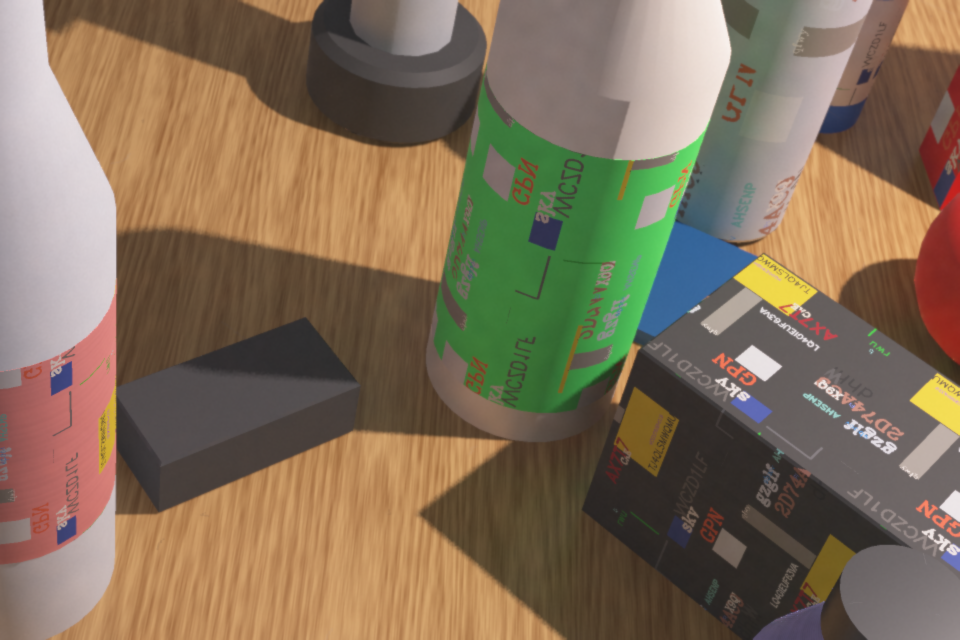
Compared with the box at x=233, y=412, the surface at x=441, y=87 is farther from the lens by 121mm.
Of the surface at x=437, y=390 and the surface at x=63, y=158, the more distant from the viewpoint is the surface at x=437, y=390.
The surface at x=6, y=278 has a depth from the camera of 336mm.
